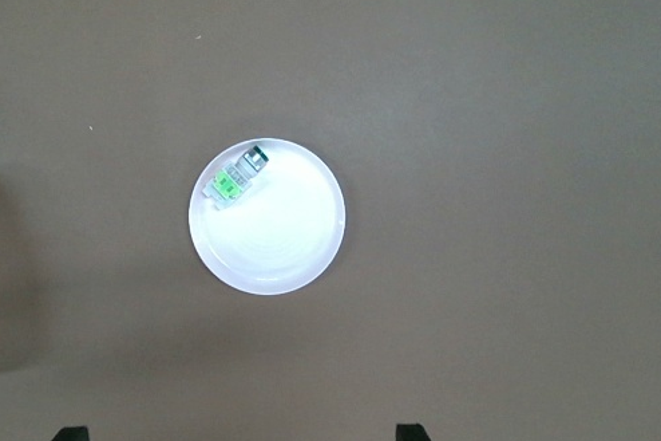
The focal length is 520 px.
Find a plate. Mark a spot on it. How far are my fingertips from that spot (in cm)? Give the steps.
Where the fingertips would meet: pixel (243, 433), depth ≈ 16.4 cm
Plate: pixel (272, 241), depth ≈ 62.9 cm
Forward = object depth - fingertip depth = 62.9 - 16.4 = 46.5 cm
Right of the fingertips ≈ 0.4 cm
Down from the fingertips ≈ -6.3 cm
Total distance = √(forward² + right² + down²) = √(46.5² + 0.4² + (-6.3)²) = 46.9 cm
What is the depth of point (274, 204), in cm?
62.5
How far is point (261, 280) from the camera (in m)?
0.630
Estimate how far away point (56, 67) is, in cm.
61.2
